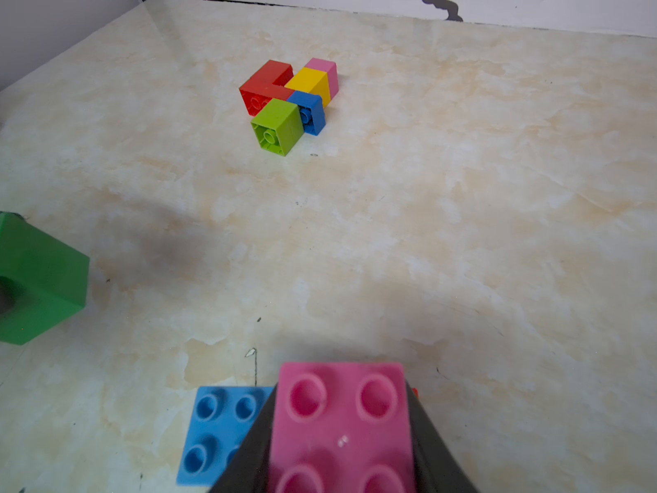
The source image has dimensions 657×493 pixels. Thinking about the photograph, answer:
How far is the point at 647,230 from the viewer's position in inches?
7.55

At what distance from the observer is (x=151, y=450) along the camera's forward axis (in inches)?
6.94

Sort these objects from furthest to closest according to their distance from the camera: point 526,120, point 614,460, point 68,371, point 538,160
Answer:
point 526,120
point 538,160
point 68,371
point 614,460

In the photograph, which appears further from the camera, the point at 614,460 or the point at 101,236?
the point at 101,236

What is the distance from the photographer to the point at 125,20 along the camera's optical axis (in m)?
0.534

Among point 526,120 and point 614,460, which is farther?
point 526,120

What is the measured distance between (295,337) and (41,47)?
67.6 cm

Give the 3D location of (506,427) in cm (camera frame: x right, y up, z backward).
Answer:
(10.0, -9.4, -15.3)

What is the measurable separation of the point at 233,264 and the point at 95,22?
2.092ft

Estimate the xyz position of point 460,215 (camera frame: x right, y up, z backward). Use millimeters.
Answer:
(110, 25, -222)

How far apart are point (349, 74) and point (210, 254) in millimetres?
264

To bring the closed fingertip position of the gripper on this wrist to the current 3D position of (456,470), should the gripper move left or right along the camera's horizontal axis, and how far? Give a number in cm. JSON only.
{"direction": "right", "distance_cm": 2.2}

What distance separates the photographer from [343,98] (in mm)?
319

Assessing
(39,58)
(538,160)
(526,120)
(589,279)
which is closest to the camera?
(589,279)

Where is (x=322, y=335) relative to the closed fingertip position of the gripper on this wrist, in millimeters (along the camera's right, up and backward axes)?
(-9, -10, -96)

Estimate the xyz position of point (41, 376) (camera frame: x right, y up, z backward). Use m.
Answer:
(-0.203, -0.086, -0.210)

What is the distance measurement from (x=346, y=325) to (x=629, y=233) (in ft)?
0.717

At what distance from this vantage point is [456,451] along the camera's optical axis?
152mm

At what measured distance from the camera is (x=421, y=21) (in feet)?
1.261

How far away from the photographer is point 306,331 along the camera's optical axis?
196mm

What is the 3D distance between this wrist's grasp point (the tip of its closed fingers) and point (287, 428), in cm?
3.4

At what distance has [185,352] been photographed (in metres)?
0.202

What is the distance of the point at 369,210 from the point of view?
0.237 m

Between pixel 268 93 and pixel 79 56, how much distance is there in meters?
0.427

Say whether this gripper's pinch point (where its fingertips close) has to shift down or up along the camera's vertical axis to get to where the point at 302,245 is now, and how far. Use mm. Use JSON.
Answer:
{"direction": "up", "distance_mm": 49}

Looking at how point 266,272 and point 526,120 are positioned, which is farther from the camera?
point 526,120

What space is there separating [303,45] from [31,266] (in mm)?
399
